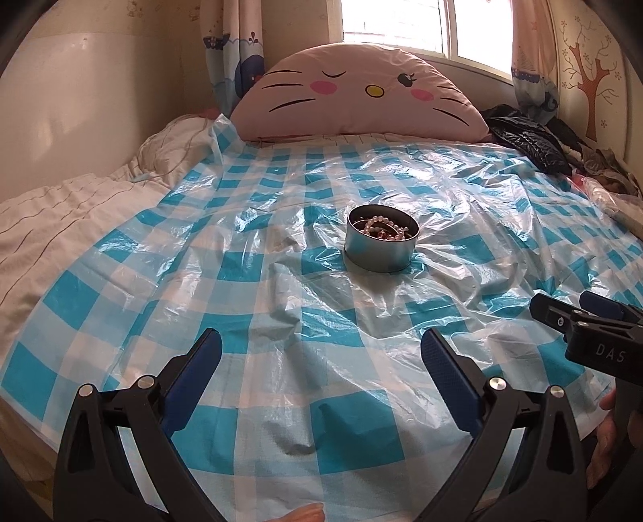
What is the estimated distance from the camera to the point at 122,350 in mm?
168

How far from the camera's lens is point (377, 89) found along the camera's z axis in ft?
2.51

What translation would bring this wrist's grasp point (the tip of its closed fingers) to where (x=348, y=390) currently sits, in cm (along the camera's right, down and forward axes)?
(2.0, 5.5, 2.4)

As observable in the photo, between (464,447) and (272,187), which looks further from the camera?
(272,187)

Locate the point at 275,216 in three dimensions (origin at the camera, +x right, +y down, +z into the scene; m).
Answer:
(-0.073, -0.076, 0.406)

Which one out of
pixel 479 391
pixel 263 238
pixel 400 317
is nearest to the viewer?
pixel 479 391

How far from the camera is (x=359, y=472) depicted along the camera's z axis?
0.11 meters

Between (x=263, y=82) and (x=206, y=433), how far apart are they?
104.4 centimetres

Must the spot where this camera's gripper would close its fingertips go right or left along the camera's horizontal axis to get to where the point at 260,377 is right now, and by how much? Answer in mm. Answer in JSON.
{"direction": "left", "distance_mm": 48}

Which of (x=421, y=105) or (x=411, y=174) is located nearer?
(x=411, y=174)

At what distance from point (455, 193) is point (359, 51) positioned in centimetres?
78.6

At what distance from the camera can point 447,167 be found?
0.64 metres

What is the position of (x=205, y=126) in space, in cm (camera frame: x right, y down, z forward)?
(-39.6, -47.1, 70.6)

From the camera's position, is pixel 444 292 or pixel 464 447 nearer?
pixel 464 447

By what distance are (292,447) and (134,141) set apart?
1.01 meters

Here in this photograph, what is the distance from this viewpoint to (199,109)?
3.173ft

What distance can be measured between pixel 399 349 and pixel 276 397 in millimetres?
116

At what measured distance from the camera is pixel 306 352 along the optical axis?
0.19m

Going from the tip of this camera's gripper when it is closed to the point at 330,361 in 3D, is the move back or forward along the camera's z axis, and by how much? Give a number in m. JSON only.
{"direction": "forward", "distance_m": 0.051}

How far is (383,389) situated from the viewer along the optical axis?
155 millimetres

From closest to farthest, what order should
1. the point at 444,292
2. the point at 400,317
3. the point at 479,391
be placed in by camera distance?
the point at 479,391 < the point at 400,317 < the point at 444,292

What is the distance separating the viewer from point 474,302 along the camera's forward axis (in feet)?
0.82

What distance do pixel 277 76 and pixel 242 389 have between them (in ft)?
3.31

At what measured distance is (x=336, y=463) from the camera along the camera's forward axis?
120 mm

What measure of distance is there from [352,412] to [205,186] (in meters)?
0.55

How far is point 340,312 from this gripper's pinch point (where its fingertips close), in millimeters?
126

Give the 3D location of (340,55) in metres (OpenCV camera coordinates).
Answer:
(0.086, -0.825, 0.735)
